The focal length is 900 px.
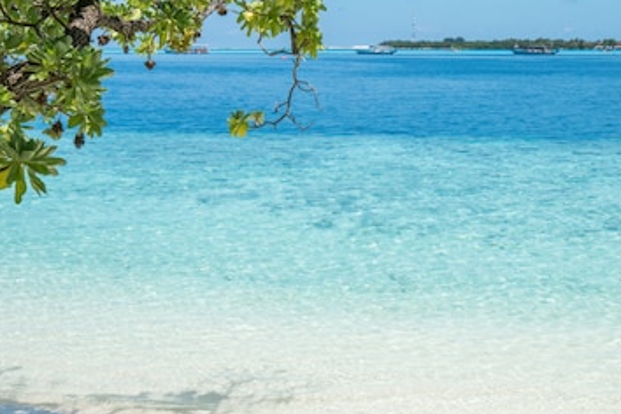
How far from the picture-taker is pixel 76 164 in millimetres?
17560

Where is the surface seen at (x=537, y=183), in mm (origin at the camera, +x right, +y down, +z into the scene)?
(3771, -389, 14710)

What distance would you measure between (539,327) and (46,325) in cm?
382

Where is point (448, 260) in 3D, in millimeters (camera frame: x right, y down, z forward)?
(1426, 552, 9269)

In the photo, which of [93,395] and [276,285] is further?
[276,285]

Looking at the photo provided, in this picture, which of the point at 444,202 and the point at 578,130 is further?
the point at 578,130

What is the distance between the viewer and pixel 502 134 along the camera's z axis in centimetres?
2449

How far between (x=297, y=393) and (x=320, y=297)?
2340 millimetres

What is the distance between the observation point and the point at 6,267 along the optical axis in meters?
9.20

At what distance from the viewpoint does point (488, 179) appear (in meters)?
15.2

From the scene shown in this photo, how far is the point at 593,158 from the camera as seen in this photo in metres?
18.4

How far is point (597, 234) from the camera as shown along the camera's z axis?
34.2 feet

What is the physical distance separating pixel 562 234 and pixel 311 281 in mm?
3622

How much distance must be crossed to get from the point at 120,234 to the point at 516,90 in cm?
4145

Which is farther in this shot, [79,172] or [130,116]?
[130,116]

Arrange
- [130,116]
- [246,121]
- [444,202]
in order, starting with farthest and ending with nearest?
[130,116] → [444,202] → [246,121]

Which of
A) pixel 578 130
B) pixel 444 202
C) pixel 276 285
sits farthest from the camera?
pixel 578 130

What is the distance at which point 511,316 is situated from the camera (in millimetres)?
7290

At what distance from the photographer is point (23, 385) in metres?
5.82

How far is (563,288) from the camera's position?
26.6 ft

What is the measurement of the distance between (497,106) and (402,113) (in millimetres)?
5596

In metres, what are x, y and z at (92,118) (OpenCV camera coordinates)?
(-0.61, -0.25, 2.56)

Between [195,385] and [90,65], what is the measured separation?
371 cm
